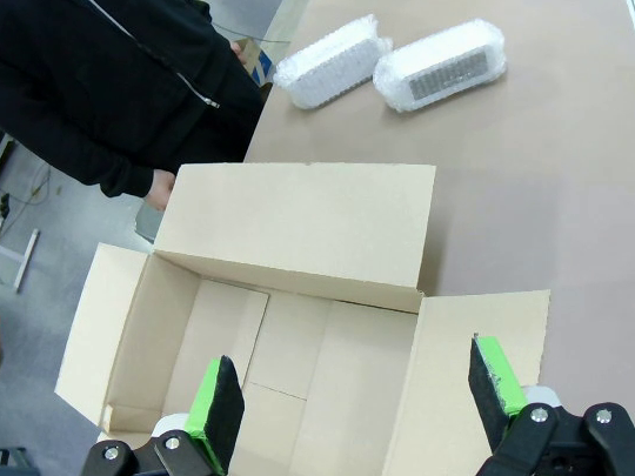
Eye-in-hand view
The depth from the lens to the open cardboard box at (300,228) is 432 millimeters.
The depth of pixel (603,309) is 368 millimeters.
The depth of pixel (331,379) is 467 millimeters.
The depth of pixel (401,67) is 496 millimeters.
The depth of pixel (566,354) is 370 millimeters.
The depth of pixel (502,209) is 457 millimeters.
